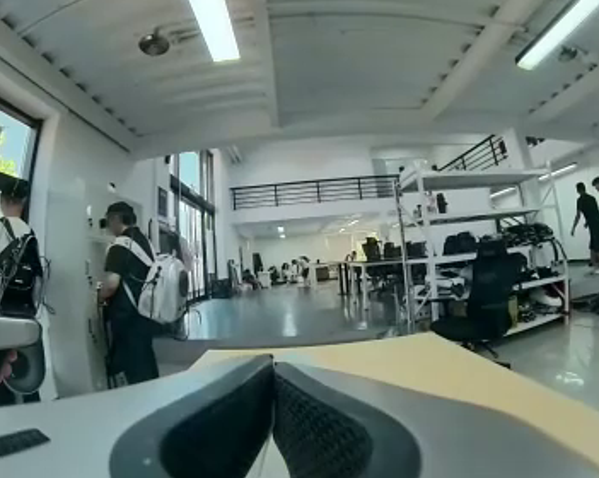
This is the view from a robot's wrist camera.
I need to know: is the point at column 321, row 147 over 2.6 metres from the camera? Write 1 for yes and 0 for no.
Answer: 1
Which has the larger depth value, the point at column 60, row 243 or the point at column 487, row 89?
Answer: The point at column 487, row 89, it's more distant.
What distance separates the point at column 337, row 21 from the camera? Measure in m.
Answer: It's roughly 1.58 metres from the lens.
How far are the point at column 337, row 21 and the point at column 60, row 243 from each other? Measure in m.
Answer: They're about 2.68 metres apart.
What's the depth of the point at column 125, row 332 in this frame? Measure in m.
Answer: 1.36 metres from the camera.
